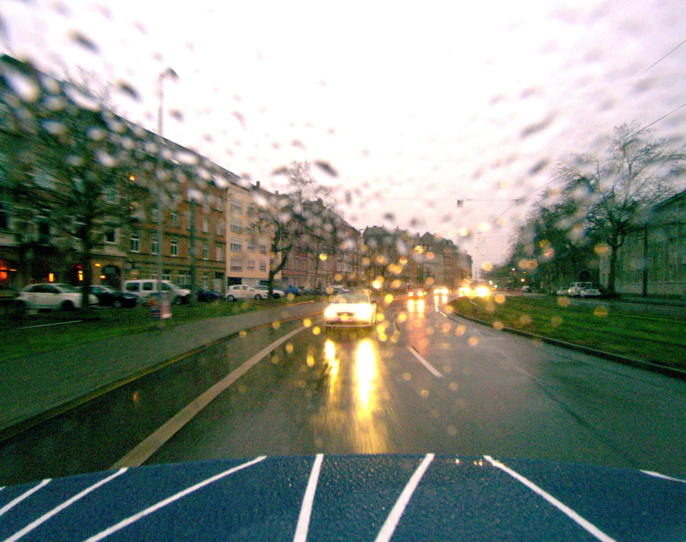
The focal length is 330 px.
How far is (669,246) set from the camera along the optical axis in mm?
46438

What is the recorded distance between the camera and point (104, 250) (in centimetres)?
2841

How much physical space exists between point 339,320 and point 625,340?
822 centimetres

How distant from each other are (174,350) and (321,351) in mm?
3802

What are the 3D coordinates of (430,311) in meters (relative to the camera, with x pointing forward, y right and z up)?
(21.44, 5.55, -2.64)

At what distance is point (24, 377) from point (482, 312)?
18560mm

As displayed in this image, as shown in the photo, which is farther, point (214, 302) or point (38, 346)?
point (214, 302)

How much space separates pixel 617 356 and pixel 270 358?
7.59 m

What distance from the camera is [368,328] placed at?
485 inches

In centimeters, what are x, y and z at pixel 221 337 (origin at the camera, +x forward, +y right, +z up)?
(997, -387, -210)

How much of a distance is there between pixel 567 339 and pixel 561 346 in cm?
142

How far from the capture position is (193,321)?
1372 cm

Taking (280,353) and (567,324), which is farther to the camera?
(567,324)

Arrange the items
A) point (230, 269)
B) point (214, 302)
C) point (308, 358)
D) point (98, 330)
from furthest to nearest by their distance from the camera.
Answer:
point (230, 269) → point (214, 302) → point (98, 330) → point (308, 358)

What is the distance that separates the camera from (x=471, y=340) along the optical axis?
32.3 ft

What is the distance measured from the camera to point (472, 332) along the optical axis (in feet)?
37.7

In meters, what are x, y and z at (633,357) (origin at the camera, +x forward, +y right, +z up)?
(7.07, 5.92, -1.80)

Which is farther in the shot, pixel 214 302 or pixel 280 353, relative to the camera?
pixel 214 302

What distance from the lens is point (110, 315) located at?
14062 millimetres

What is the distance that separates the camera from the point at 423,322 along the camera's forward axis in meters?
15.2

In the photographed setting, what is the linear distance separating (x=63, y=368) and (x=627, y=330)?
51.0ft

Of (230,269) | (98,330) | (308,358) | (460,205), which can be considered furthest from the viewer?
(230,269)

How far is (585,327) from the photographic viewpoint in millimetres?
12008
